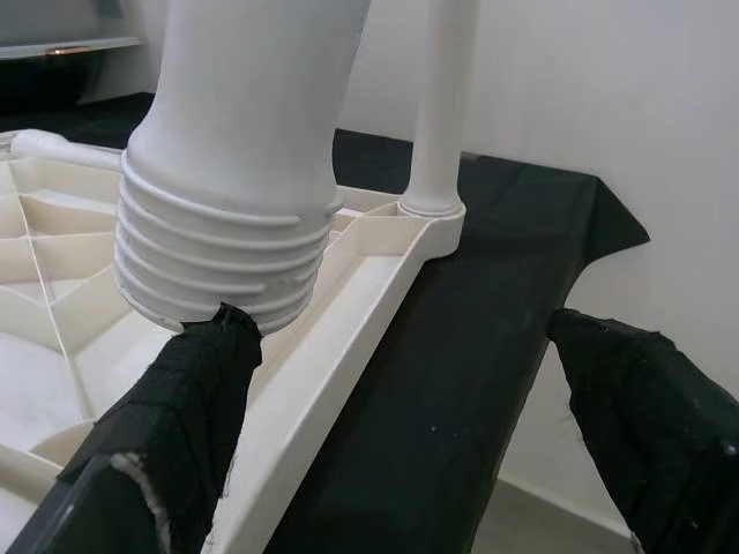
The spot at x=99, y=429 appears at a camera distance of 6.0 cm.
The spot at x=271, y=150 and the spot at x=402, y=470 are 14.3 cm apart.
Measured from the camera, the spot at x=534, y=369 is 25.5 cm away.
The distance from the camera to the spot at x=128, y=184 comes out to 10.0 cm.
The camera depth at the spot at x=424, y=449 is 20.0 cm.
